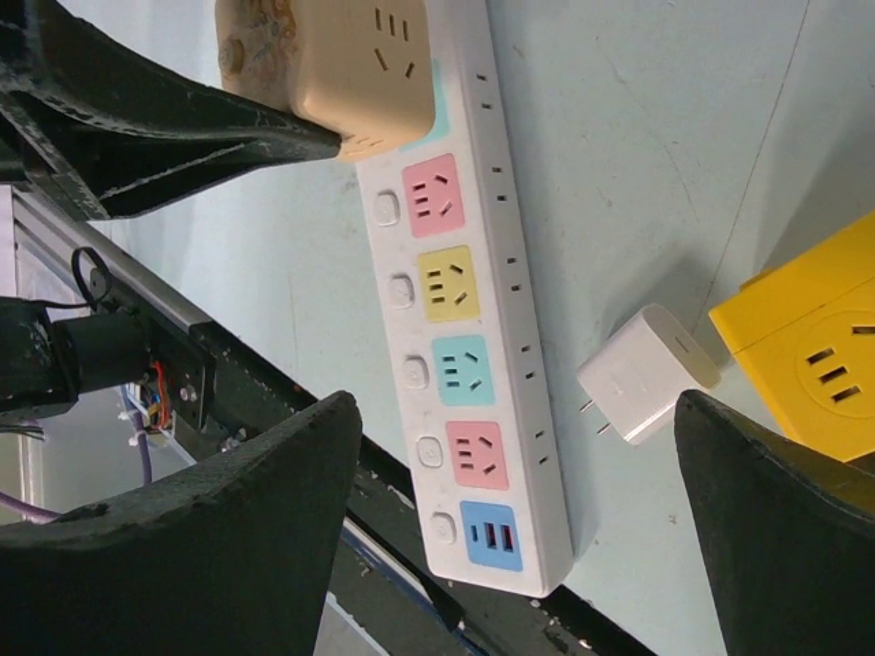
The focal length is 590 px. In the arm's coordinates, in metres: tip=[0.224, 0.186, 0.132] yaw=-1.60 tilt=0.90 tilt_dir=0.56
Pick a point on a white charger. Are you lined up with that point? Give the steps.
White charger: pixel (651, 362)
Where the gripper would land if lowered vertically: (668, 336)
Offset right in the picture ≈ -0.005 m
Offset up in the picture ≈ -0.010 m
Picture right, in the arm's axes = (cos(yaw), sin(yaw)) = (cos(-1.60), sin(-1.60)) = (-0.029, -1.000)
Picture up, in the arm's axes = (-sin(yaw), cos(yaw)) = (1.000, -0.029)
Move = offset right × picture right + offset up × picture up = -0.005 × (-0.029, -1.000) + (-0.010) × (1.000, -0.029) = (-0.010, 0.005) m
Target = tip + move = (0.224, 0.186) + (-0.010, 0.005) = (0.214, 0.191) m
Distance to move = √((-0.010)² + 0.005²) = 0.011 m
Lined up (within 0.02 m)? 0.011 < 0.02, so yes
